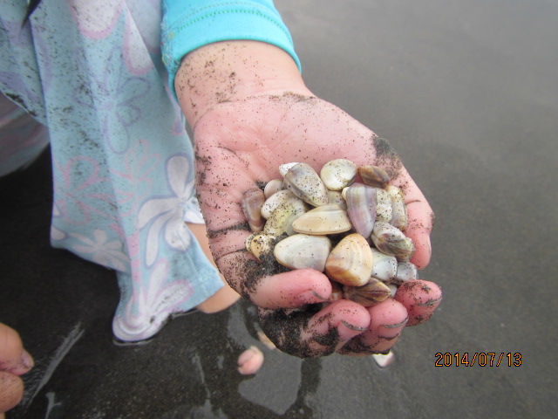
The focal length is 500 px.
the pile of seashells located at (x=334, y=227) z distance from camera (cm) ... 21
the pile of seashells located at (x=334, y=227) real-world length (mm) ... 78
